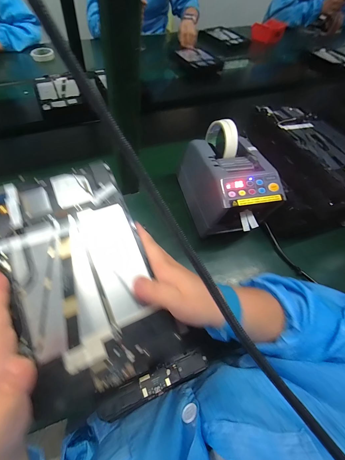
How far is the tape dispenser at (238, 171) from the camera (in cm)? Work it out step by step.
Edges: (188, 145), (258, 225)
Actual span ~ 20.0 cm
Span in the image = sqrt((258 - 188)**2 + (225 - 145)**2) = 106 px
Focal length ~ 200 px
Distance = focal length * actual span / span in the image = 200 * 20.0 / 106 = 37.7 cm
